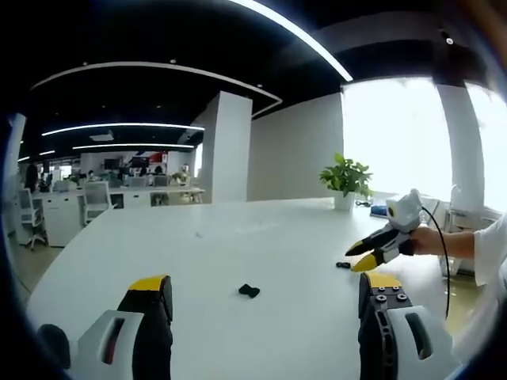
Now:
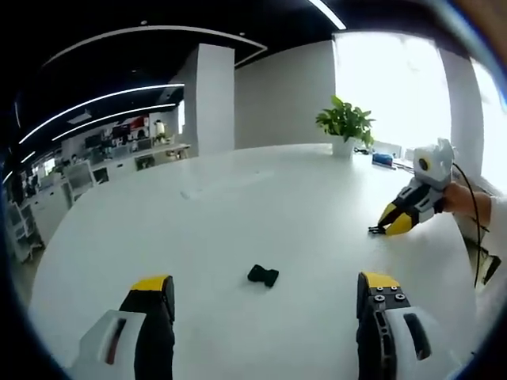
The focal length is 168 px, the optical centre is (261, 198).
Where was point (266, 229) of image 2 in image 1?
[258, 265]
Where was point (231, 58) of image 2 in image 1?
[249, 108]
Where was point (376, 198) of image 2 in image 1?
hidden
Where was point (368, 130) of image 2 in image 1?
[367, 184]
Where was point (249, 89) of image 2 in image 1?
[263, 140]
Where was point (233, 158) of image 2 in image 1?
[242, 209]
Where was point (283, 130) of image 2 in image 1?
[293, 183]
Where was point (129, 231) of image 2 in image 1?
[152, 252]
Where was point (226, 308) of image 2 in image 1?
[221, 306]
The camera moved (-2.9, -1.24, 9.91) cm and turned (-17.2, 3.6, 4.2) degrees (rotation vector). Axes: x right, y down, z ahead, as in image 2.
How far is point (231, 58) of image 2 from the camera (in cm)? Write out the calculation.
Same point in image 1: (249, 108)
Lens distortion: too large to triangulate
Estimated depth: about 243.5 cm
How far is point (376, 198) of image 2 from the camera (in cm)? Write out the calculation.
Same point in image 1: hidden, so can't triangulate
Estimated depth: about 36.2 cm
